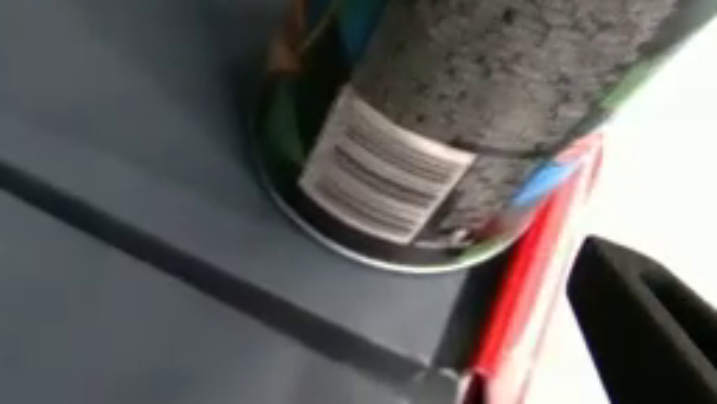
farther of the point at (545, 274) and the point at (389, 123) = The point at (545, 274)
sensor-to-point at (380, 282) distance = 19.8 cm
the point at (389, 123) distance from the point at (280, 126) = 3.4 cm
